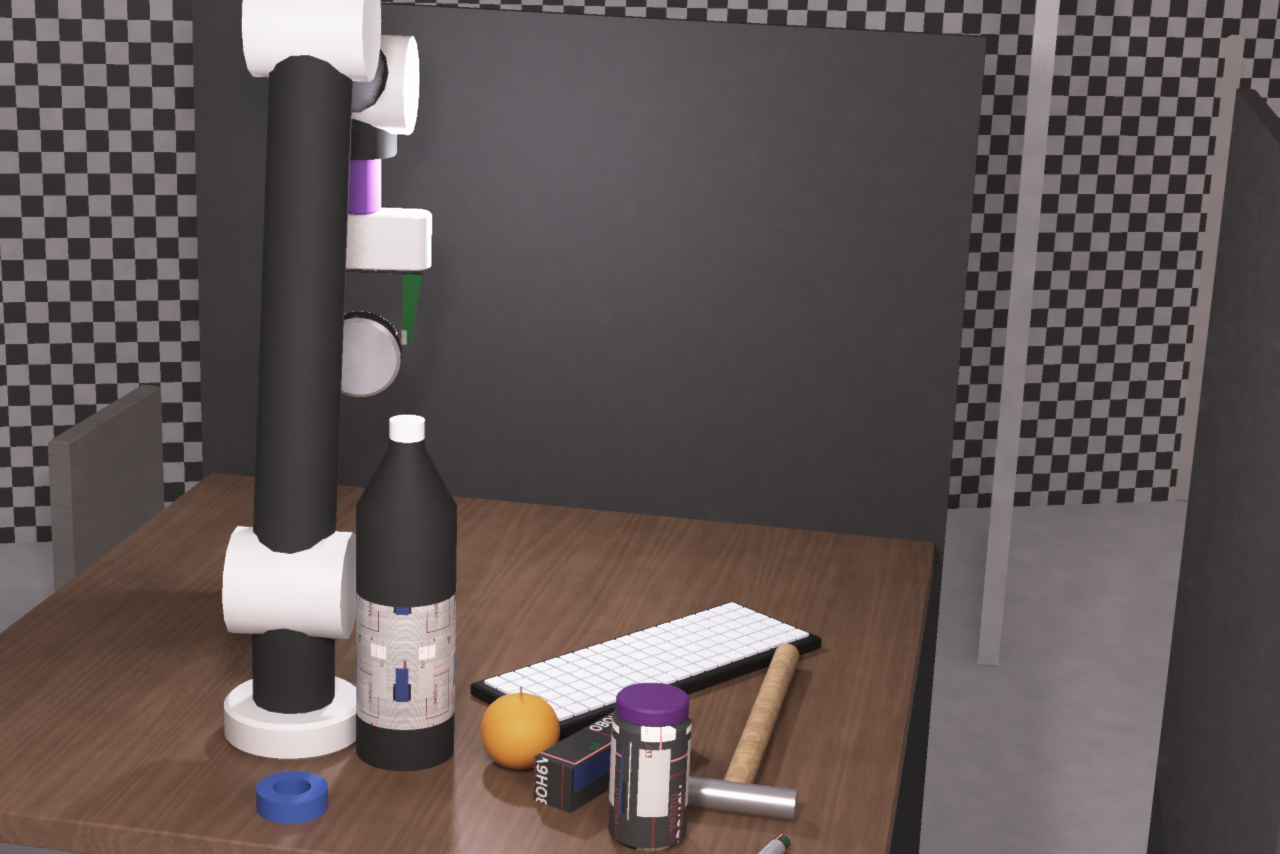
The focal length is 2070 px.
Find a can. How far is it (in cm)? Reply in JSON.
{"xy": [369, 354], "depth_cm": 212.4}
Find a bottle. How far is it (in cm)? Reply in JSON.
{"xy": [405, 608], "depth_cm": 178.7}
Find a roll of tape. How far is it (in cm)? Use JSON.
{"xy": [292, 797], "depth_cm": 173.2}
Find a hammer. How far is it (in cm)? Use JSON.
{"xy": [751, 754], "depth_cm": 183.4}
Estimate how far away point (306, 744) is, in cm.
183.7
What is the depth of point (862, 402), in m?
2.44
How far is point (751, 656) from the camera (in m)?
2.08
